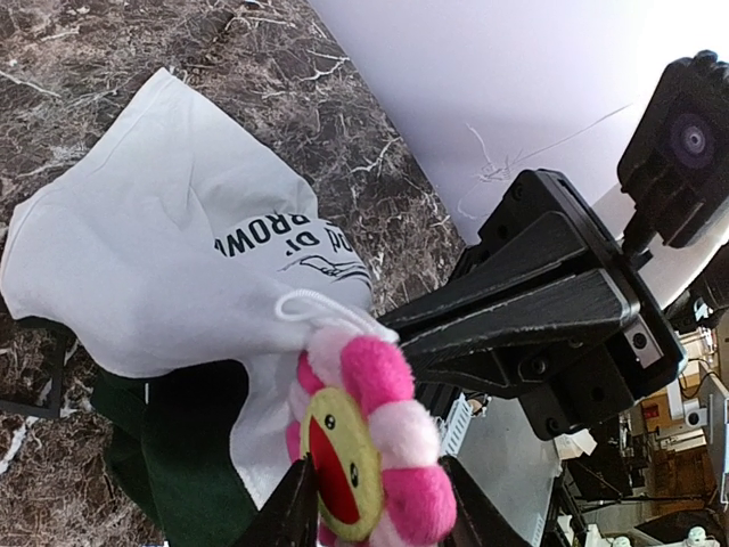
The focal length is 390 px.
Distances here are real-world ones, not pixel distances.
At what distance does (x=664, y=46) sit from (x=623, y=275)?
61.9cm

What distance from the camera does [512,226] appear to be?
16.2cm

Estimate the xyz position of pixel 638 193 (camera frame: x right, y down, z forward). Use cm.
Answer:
(8.6, -2.4, 9.8)

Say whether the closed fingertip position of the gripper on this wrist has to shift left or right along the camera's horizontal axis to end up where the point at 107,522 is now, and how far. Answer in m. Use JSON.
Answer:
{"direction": "left", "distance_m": 0.170}

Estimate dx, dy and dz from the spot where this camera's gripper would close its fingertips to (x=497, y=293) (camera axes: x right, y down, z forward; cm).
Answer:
(3.8, -4.8, 1.8)

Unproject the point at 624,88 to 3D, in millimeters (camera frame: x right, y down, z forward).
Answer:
(443, -306, 499)

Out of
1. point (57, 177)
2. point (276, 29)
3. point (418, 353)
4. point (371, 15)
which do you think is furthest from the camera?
point (371, 15)

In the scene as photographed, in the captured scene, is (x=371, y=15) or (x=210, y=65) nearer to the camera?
(x=210, y=65)

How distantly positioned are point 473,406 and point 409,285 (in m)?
0.212

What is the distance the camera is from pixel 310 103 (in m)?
0.504

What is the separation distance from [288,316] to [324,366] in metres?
0.017

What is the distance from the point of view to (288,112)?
0.463 meters

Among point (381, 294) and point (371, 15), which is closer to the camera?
point (381, 294)

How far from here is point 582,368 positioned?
132 millimetres

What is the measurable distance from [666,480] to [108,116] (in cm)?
524.3

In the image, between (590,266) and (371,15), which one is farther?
(371,15)

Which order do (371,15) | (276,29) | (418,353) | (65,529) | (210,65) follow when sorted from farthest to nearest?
(371,15) → (276,29) → (210,65) → (65,529) → (418,353)

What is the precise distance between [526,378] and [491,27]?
25.30 inches

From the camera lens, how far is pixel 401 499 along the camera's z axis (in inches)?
2.63

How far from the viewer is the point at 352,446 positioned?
77 millimetres

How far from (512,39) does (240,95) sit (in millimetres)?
463

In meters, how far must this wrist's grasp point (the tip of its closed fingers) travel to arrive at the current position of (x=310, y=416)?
0.023

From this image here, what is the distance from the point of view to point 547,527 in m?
0.633

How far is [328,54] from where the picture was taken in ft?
1.936

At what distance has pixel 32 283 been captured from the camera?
12.8 centimetres

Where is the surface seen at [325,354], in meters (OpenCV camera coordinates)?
(-0.008, 0.020, 0.092)

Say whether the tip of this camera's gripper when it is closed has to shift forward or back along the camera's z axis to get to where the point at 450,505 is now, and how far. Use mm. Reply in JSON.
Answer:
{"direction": "back", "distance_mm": 25}
